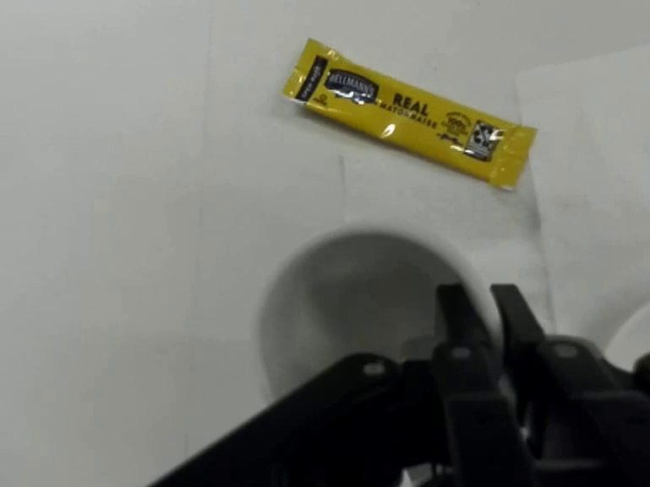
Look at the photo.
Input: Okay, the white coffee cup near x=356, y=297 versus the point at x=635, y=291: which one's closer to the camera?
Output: The white coffee cup near x=356, y=297.
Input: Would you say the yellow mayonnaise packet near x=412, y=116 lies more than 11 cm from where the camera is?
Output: Yes.
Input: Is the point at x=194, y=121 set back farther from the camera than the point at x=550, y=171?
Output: Yes.
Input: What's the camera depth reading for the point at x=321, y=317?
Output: Around 20.6 cm.
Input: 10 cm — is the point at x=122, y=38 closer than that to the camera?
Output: No.
